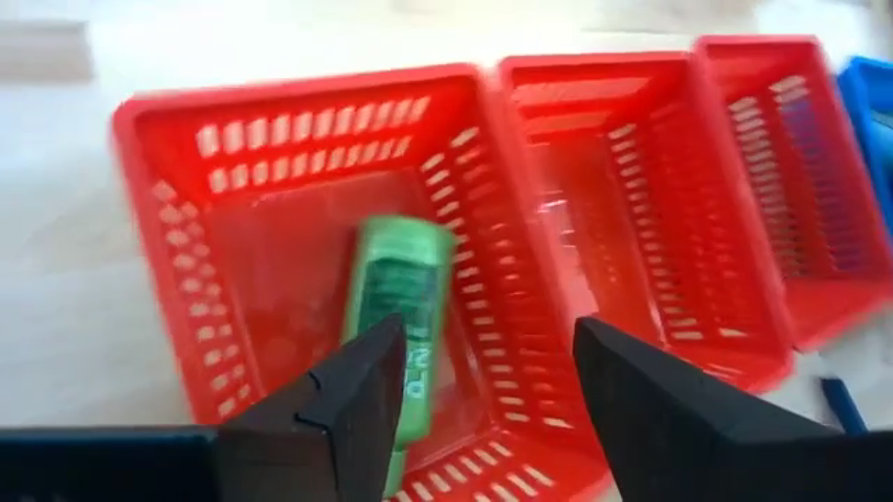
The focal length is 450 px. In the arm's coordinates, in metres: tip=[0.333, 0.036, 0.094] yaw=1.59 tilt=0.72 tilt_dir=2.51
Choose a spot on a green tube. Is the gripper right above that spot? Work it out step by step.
Green tube: pixel (408, 246)
Where the gripper would land: (376, 339)
Gap right in the image ≈ 0.001 m
Gap up in the image ≈ 0.033 m
Image right, in the arm's axes = (cos(yaw), sin(yaw)) = (cos(1.59), sin(1.59)) = (-0.019, 1.000)
Image up, in the arm's axes = (-sin(yaw), cos(yaw)) = (-1.000, -0.019)
Move = gap right × image right + gap up × image up = 0.001 × (-0.019, 1.000) + 0.033 × (-1.000, -0.019) = (-0.033, 0.000) m
Goal = tip + move = (0.333, 0.036) + (-0.033, 0.000) = (0.300, 0.036) m
Distance to move = √((-0.033)² + 0.000²) = 0.033 m
Lined up (within 0.02 m)? 0.033 ≥ 0.02, so no
